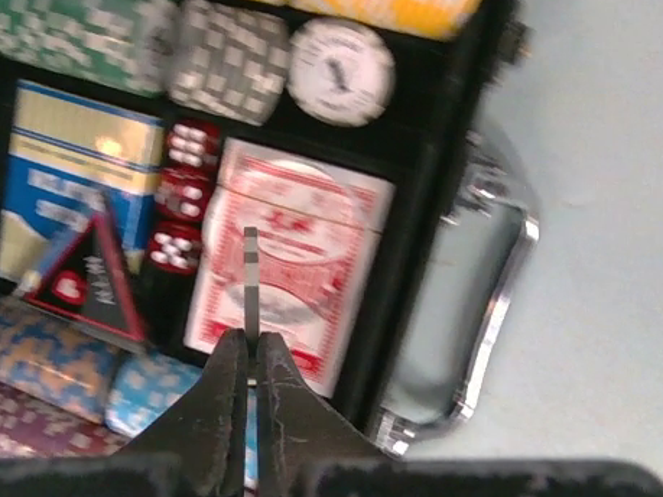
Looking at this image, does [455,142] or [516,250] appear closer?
[455,142]

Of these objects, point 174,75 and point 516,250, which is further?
point 516,250

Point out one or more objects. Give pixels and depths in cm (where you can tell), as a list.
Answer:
- handle (483, 343): 25.3 cm
- thin chip (250, 275)

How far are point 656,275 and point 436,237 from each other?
0.289ft

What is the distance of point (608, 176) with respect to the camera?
24.2 cm

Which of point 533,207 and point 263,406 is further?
point 533,207

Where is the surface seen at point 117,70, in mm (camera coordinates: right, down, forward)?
(-80, -67, 228)

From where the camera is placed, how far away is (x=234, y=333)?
5.42 inches

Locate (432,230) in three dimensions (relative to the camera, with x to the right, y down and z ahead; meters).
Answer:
(0.034, -0.006, 0.221)

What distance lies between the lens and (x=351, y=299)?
24.0 centimetres

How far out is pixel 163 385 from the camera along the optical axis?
0.818ft

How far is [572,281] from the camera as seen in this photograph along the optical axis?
0.822ft

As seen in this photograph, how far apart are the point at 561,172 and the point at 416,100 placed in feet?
0.200

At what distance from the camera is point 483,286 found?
0.257 meters

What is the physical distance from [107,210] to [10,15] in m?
0.083

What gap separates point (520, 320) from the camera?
0.844 ft

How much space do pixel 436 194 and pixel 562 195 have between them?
58 mm

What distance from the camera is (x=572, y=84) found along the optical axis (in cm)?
23.9
